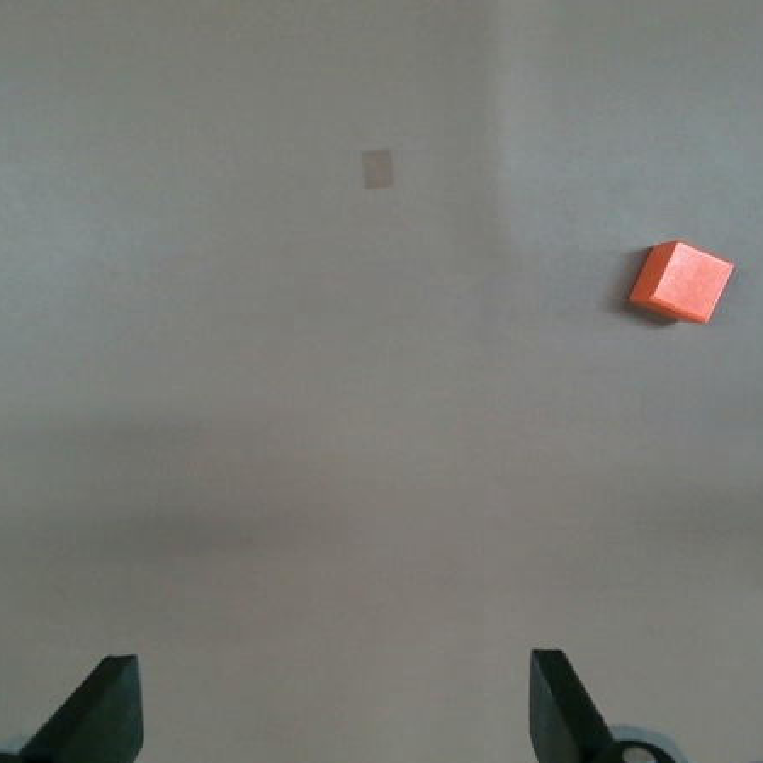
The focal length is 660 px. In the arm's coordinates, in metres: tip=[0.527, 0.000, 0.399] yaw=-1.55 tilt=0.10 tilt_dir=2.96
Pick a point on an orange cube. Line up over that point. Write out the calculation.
Orange cube: at (683, 279)
Where the gripper would land: (378, 401)
Gap right in the image ~ 0.234 m
Gap up in the image ~ 0.096 m
Image right, in the arm's axes = (cos(yaw), sin(yaw)) = (cos(-1.55), sin(-1.55)) = (0.021, -1.000)
Image up, in the arm's axes = (-sin(yaw), cos(yaw)) = (1.000, 0.021)
Move = gap right * image right + gap up * image up = 0.234 * (0.021, -1.000) + 0.096 * (1.000, 0.021) = (0.101, -0.232) m
New position = tip + move = (0.527, 0.000) + (0.101, -0.232) = (0.628, -0.232) m
Distance to move = sqrt(0.101**2 + (-0.232)**2) = 0.253 m
Lined up already (within 0.02 m)? 0.253 >= 0.02, so no
